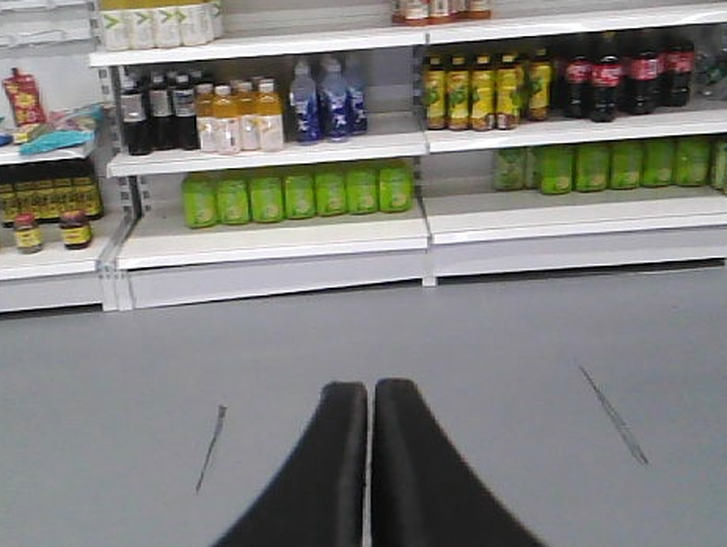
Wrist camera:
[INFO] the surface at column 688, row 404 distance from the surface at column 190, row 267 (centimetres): 131.0
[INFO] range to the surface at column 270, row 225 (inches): 91.1
